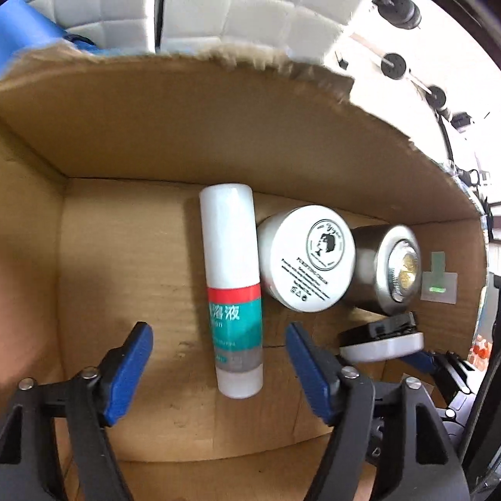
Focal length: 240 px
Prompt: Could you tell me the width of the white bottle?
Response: 31 mm

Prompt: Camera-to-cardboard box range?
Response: 150 mm

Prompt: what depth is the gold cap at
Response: 126 mm

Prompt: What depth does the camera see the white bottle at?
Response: 131 mm

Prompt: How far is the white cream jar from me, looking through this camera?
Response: 132 mm

